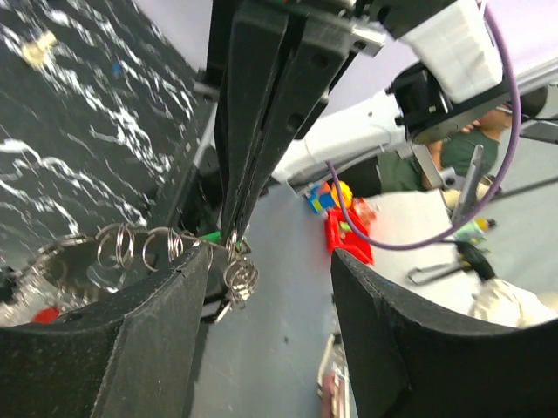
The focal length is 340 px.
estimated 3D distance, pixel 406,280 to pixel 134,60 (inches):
96.7
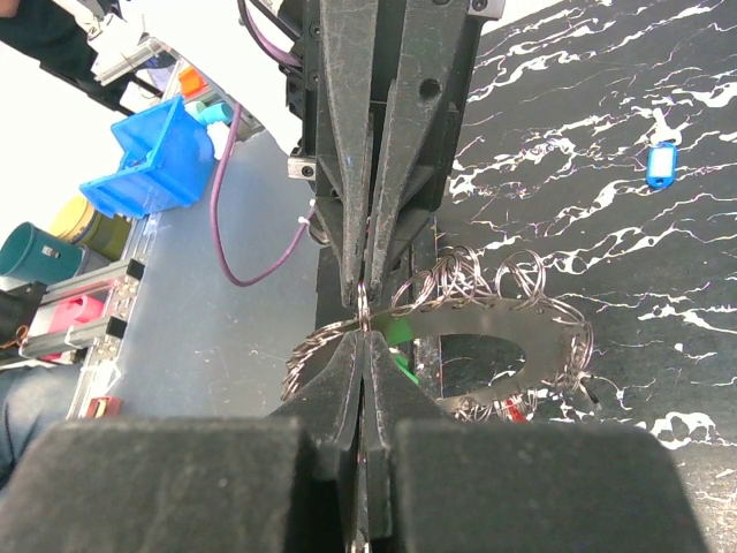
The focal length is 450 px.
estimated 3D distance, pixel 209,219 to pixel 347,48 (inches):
25.5
